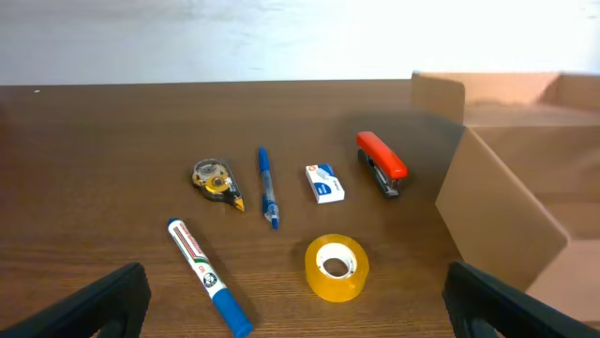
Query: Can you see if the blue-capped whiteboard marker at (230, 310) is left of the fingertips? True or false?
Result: True
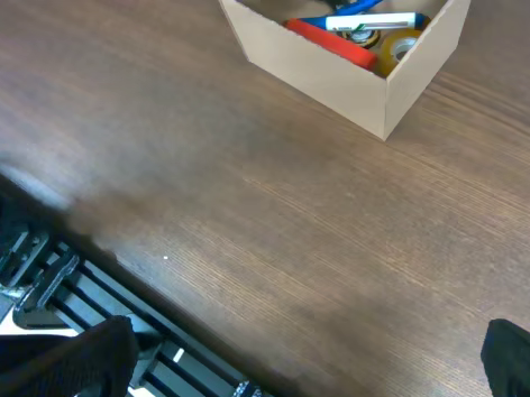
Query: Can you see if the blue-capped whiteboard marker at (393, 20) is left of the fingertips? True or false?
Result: False
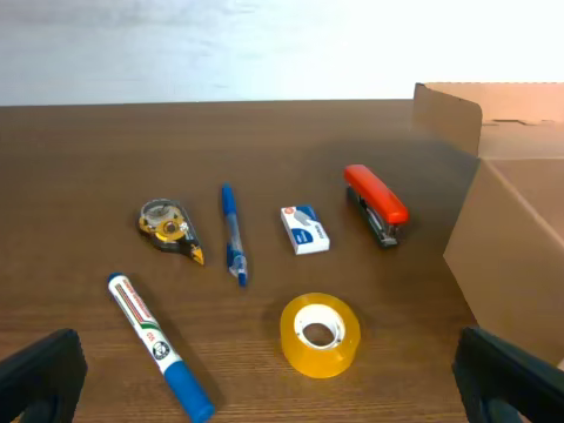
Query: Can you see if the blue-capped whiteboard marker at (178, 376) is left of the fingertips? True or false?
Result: True
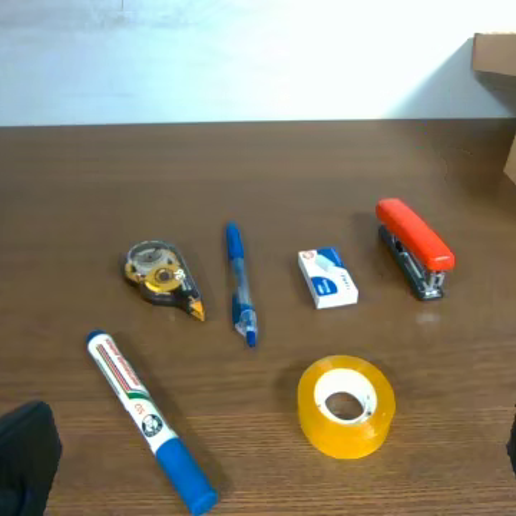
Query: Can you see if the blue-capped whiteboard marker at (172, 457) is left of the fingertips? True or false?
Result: True
